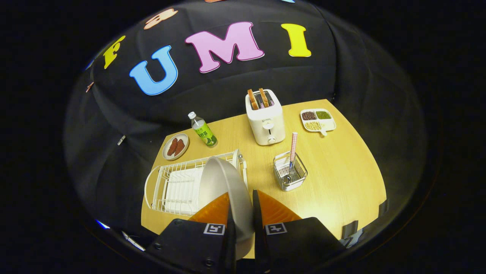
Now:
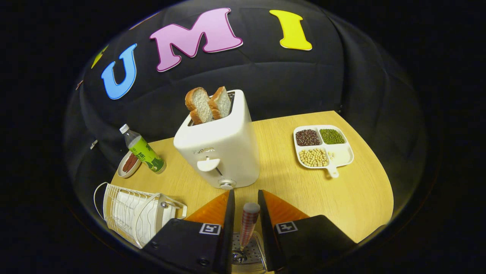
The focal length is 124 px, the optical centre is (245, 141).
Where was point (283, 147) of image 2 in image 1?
[295, 121]
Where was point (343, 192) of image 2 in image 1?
[331, 143]
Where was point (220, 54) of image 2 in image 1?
[248, 61]
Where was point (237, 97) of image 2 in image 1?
[270, 93]
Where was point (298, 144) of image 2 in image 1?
[303, 119]
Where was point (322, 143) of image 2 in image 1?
[317, 118]
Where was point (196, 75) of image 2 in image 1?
[232, 76]
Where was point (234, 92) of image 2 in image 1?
[267, 90]
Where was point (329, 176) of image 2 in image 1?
[322, 135]
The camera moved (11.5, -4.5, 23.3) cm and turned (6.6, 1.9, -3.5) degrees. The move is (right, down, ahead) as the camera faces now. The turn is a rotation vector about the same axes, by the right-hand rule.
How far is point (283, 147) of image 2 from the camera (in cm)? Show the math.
Match in image 1: (295, 121)
Lens distortion: too large to triangulate
Estimated depth ≈ 31.8 cm
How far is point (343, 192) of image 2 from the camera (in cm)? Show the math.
Match in image 1: (331, 143)
Lens distortion: too large to triangulate
Estimated depth ≈ 17.8 cm
